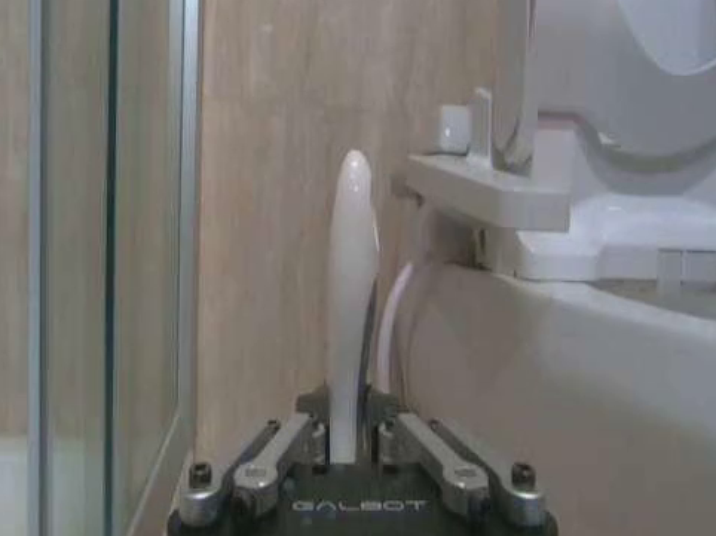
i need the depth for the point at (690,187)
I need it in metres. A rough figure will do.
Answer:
The camera sees the point at (690,187) at a depth of 0.64 metres.
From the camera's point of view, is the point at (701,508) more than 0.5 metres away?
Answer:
No
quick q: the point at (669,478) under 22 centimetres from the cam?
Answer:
No
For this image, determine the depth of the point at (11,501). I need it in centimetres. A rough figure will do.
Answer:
The point at (11,501) sits 72 centimetres from the camera.
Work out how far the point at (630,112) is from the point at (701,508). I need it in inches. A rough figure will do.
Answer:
A straight line from the point at (630,112) to the point at (701,508) would be 14 inches long.
